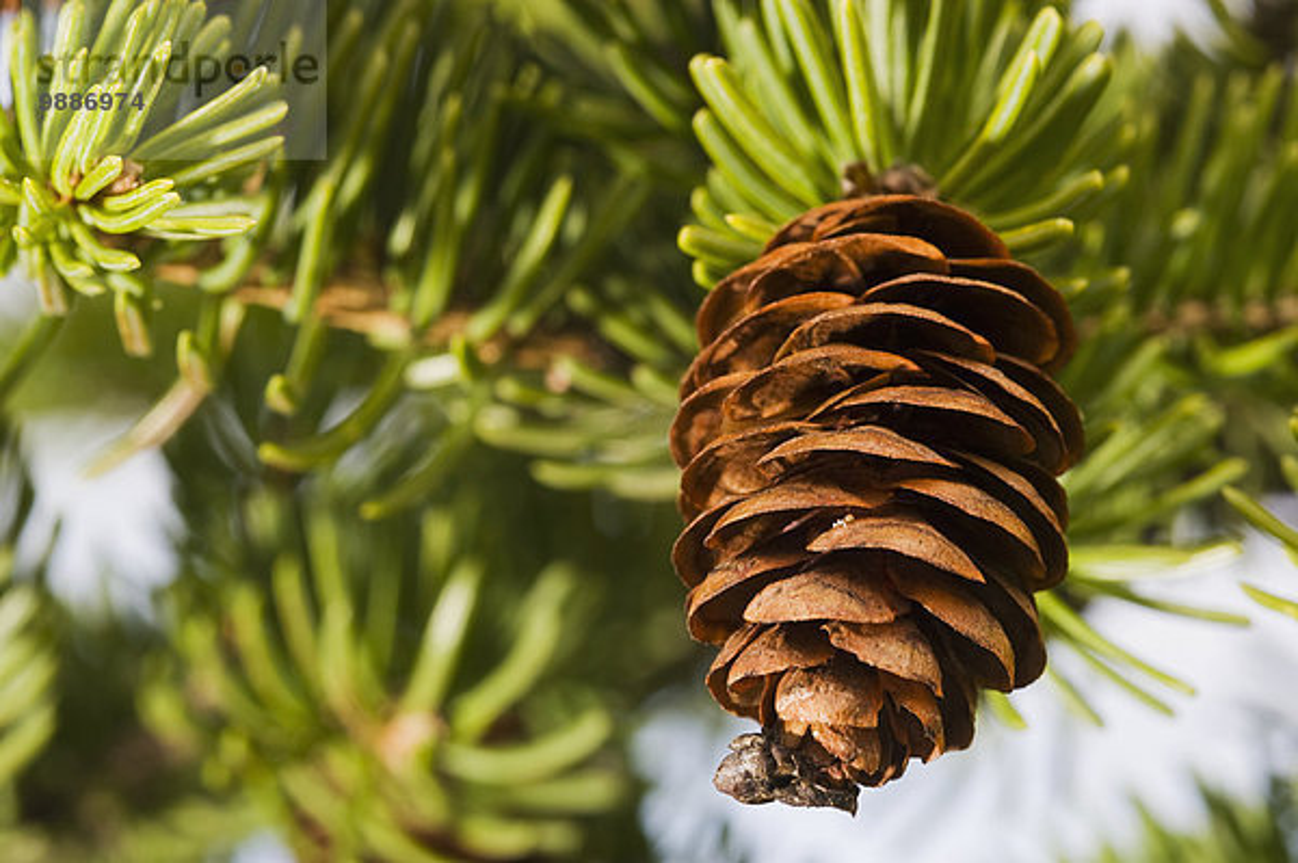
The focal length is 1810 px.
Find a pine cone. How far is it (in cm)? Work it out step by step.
Location: (870, 489)
Edge pixels: (827, 801), (909, 195)
Size in the image = sqrt((909 - 827)^2 + (801 - 195)^2) = 612 px
Actual size: about 4.8 cm
Distance = focal length * actual size / size in the image = 1810 * 4.8 / 612 = 14.2 cm
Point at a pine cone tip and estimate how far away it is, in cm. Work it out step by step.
Location: (782, 777)
Edge pixels: (721, 762), (857, 794)
Size in the image = sqrt((857 - 721)^2 + (794 - 762)^2) = 140 px
Actual size: about 1.1 cm
Distance = focal length * actual size / size in the image = 1810 * 1.1 / 140 = 14.2 cm
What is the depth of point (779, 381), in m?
0.146
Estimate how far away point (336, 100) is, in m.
0.178
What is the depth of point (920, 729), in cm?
14.0
